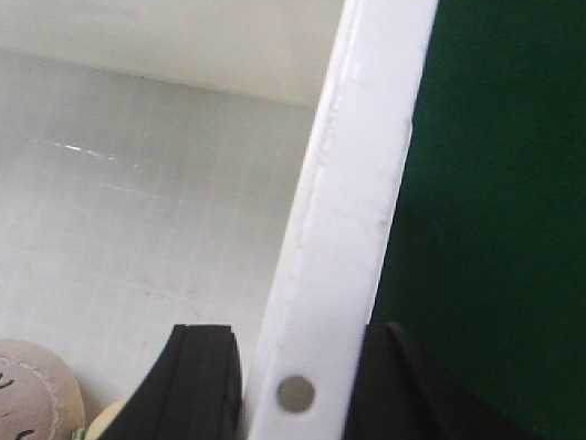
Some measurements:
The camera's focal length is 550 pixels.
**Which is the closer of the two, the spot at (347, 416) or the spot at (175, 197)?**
spot at (347, 416)

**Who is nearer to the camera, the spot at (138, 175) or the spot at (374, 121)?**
spot at (374, 121)

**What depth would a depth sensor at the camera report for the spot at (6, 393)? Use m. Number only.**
0.270

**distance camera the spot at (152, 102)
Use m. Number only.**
0.344

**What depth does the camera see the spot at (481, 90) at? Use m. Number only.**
0.367

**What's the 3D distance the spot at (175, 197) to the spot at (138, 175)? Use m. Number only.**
0.029

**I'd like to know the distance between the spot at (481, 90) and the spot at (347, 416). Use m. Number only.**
0.323

